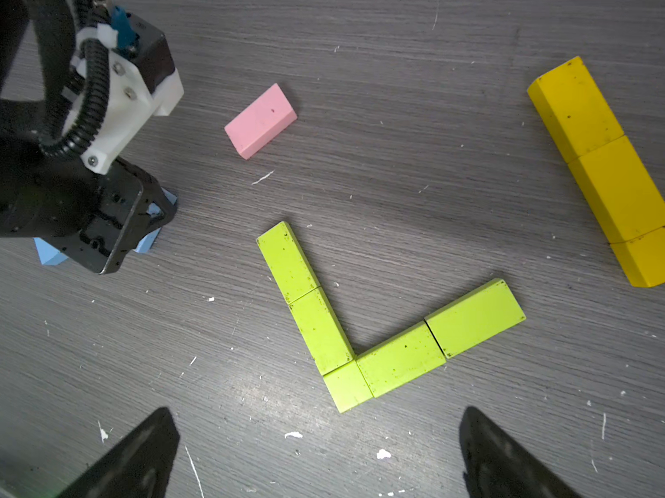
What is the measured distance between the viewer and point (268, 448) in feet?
0.833

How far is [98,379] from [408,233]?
0.343 metres

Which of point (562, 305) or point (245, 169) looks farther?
point (245, 169)

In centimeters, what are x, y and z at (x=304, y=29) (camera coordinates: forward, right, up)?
(27.0, -2.6, 18.8)

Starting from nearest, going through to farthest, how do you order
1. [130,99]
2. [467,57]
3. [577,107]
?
[130,99]
[577,107]
[467,57]

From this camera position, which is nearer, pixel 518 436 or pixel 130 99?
pixel 130 99

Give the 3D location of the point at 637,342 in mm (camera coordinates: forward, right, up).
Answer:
(203, 207, -59)

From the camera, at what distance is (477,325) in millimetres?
211

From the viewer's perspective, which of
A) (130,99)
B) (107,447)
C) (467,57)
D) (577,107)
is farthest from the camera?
(107,447)

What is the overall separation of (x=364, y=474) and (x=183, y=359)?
0.620 ft

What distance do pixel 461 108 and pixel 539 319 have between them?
161 millimetres

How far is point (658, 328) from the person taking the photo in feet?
0.661

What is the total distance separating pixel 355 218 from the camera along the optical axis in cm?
24.9

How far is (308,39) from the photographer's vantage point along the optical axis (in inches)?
10.58

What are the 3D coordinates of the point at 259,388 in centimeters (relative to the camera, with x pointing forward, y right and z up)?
(25.9, -6.5, -11.7)

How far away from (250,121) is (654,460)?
37.3cm

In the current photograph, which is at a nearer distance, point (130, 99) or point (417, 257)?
point (130, 99)

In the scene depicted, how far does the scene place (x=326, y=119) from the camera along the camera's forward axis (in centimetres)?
26.0

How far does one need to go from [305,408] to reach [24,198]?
228 mm

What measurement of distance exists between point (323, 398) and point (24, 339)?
356 millimetres

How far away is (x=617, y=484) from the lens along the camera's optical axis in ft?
0.658

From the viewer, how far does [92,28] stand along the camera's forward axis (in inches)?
5.60

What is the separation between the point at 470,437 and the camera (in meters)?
0.088
